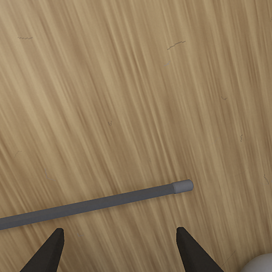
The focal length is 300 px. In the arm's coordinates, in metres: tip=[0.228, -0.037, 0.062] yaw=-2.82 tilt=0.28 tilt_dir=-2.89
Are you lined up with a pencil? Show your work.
Pencil: at (83, 206)
Going straight down, the gripper lands at: (104, 204)
Gap right in the picture ≈ -0.013 m
Gap up in the picture ≈ 0.000 m
Picture right, in the arm's axes = (cos(yaw), sin(yaw)) = (cos(-2.82), sin(-2.82)) = (-0.949, -0.316)
Picture up, in the arm's axes = (-sin(yaw), cos(yaw)) = (0.316, -0.949)
Move = gap right * picture right + gap up * picture up = -0.013 * (-0.949, -0.316) + 0.000 * (0.316, -0.949) = (0.012, 0.004) m
New position = tip + move = (0.228, -0.037) + (0.012, 0.004) = (0.240, -0.033) m
Length of the move = sqrt(0.012^2 + 0.004^2) = 0.013 m
Lined up (within 0.02 m)? 0.013 < 0.02, so yes
